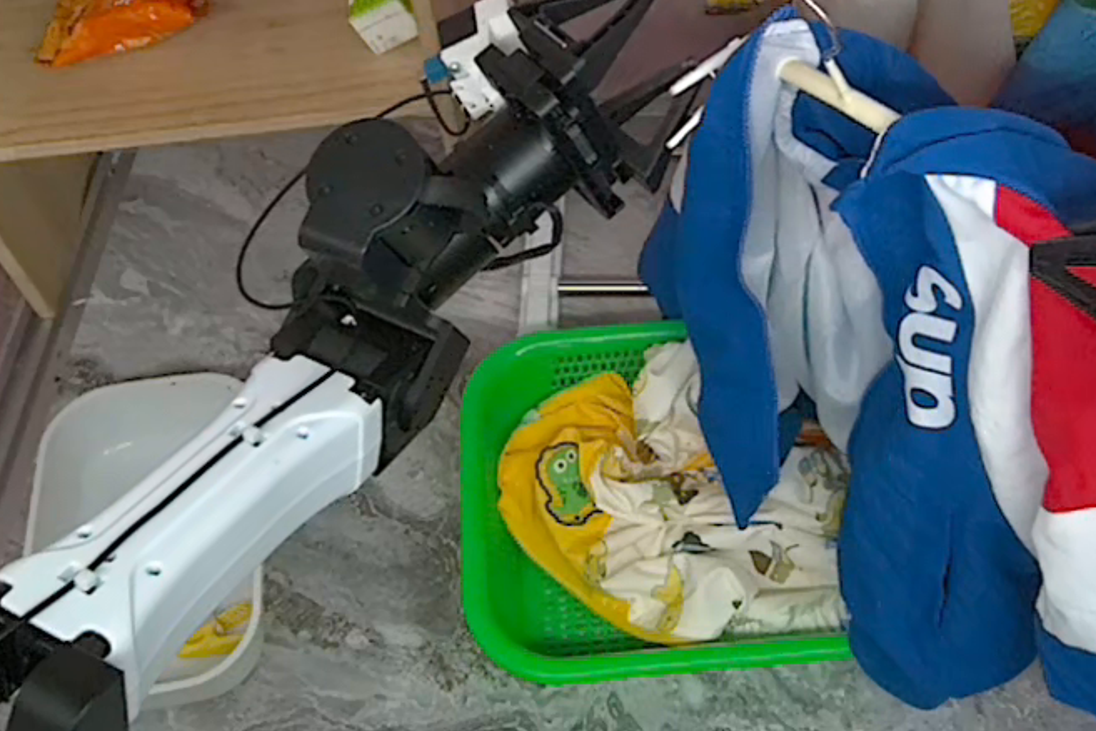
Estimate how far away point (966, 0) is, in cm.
89.2
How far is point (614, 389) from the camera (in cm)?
95.4
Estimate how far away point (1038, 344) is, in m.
0.55
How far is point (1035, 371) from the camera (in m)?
0.56
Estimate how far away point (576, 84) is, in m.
0.60
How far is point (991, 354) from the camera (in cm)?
57.5
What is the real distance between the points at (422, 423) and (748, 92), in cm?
23.8
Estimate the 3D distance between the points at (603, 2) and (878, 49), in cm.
15.0
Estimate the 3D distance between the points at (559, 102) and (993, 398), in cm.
25.1
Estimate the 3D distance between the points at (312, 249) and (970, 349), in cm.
31.2
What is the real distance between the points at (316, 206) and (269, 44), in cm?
47.5
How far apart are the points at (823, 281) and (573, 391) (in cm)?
25.2
